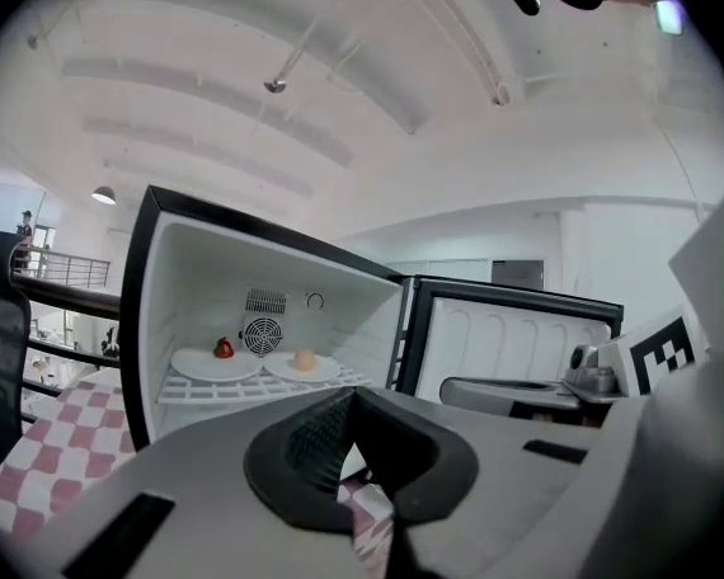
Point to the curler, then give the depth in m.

I can't spot any curler.

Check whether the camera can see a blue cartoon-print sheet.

nope

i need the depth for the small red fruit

About 0.29 m.

